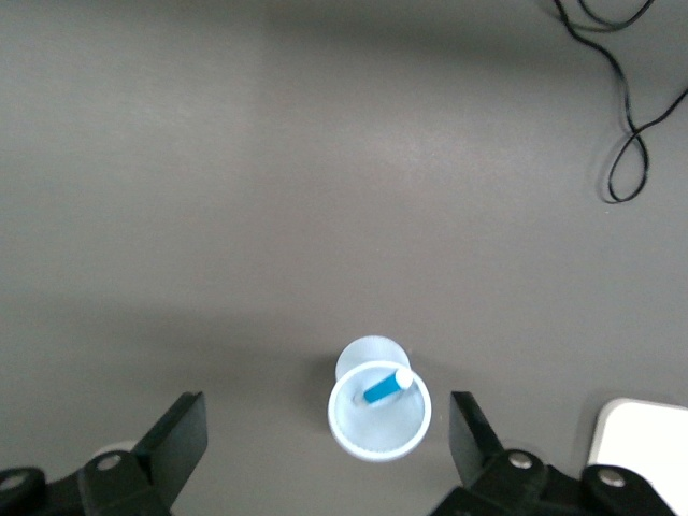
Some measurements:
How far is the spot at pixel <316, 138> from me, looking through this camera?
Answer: 0.431 metres
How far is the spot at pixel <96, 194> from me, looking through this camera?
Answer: 0.433 metres
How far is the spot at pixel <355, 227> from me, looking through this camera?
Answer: 0.441 metres
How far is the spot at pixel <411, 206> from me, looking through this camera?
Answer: 0.439 metres
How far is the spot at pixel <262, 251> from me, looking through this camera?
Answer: 0.442 metres
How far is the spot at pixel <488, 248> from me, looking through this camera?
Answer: 0.445 metres
